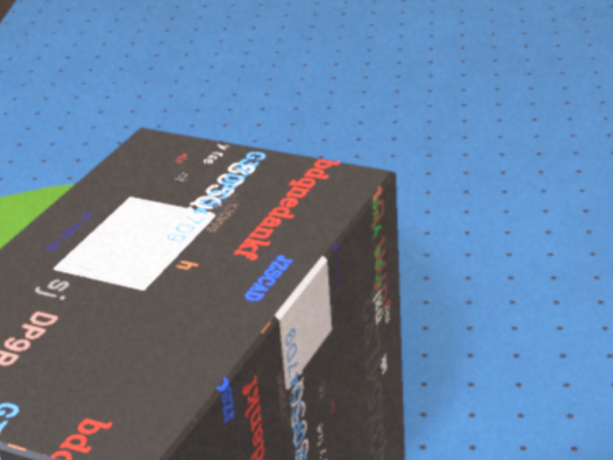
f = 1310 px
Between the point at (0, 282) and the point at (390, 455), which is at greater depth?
point at (390, 455)

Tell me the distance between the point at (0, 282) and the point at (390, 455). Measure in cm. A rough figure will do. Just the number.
10

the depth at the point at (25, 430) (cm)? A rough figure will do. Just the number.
21

